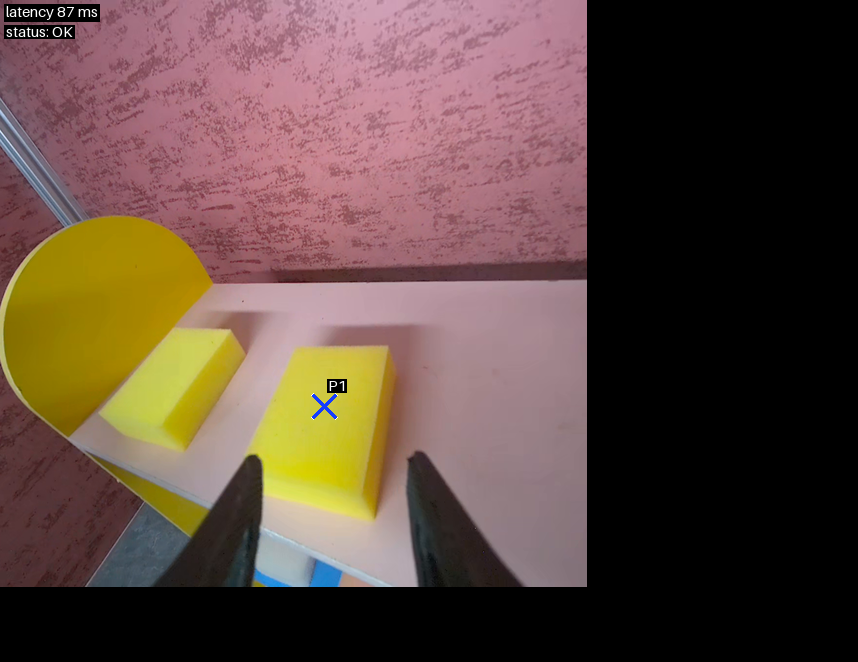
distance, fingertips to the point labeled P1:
9.9 cm
